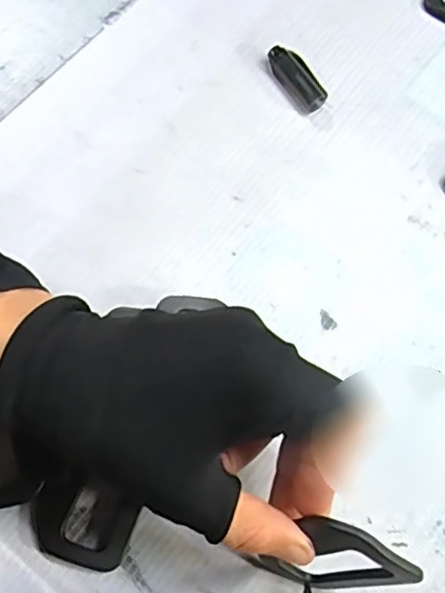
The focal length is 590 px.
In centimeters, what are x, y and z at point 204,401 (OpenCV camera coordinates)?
(-0.6, 3.3, 18.4)

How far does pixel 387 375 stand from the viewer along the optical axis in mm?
272

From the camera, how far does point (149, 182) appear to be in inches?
11.52

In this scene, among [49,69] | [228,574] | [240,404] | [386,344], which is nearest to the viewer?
[240,404]

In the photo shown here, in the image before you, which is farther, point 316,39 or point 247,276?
point 316,39

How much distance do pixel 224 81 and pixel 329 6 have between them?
0.255ft

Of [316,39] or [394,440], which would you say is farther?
[316,39]

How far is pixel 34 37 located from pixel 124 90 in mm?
59

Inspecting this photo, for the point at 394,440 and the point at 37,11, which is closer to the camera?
the point at 394,440

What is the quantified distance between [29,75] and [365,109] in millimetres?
177

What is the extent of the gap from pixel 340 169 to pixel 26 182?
0.157 m

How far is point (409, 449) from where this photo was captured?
0.264 meters

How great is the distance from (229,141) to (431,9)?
14.4 centimetres

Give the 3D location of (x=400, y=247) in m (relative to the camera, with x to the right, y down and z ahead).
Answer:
(0.086, -0.024, 0.293)

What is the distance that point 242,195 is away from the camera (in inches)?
11.61

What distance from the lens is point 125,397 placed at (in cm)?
18.2

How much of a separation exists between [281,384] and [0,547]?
14.3 cm

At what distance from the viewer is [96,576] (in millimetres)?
239

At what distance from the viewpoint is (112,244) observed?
28.2cm

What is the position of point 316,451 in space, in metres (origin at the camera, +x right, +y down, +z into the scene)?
(0.032, 0.052, 0.202)

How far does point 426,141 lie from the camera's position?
31.2cm

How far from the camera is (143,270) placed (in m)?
0.279

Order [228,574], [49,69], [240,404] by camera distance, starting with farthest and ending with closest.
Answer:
[49,69]
[228,574]
[240,404]
